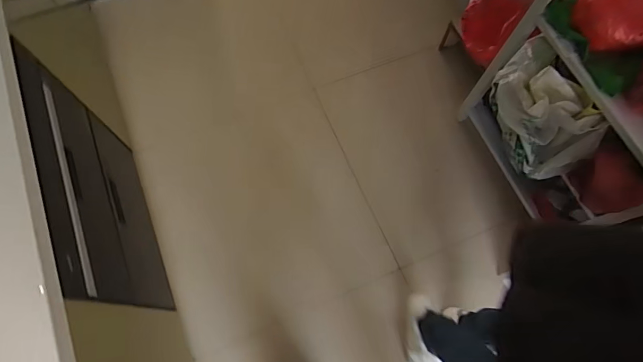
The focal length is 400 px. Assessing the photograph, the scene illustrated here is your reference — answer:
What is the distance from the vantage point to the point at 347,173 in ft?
4.838

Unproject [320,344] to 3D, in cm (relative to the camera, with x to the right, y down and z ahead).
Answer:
(-0.5, 56.1, 138.1)

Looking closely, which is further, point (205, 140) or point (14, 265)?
point (205, 140)

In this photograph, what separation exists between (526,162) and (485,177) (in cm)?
33.7

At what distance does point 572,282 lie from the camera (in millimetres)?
400

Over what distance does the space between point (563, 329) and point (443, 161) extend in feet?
3.914

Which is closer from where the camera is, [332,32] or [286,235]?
[286,235]

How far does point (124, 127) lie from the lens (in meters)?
1.621

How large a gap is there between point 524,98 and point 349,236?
69.8 centimetres

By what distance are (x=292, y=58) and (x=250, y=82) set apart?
27.7 centimetres

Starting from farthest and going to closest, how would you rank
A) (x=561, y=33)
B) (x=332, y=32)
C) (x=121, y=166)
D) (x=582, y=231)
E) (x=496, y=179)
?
(x=332, y=32) > (x=496, y=179) > (x=121, y=166) > (x=561, y=33) > (x=582, y=231)

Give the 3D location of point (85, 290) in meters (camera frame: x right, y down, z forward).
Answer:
(-0.452, 0.209, 0.772)

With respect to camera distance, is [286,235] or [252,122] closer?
[286,235]

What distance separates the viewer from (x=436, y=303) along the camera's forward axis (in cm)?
138.7

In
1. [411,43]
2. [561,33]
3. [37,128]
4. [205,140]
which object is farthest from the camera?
[411,43]

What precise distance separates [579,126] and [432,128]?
0.712 meters

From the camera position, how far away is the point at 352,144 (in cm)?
203.5

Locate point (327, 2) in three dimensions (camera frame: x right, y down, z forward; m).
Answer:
(0.031, -0.988, 2.238)

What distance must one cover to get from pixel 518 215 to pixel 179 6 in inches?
72.06

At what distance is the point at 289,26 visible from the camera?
2294 millimetres

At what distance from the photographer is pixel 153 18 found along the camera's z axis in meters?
2.018

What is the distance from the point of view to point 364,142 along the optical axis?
197.9cm

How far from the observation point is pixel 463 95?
160.8 cm
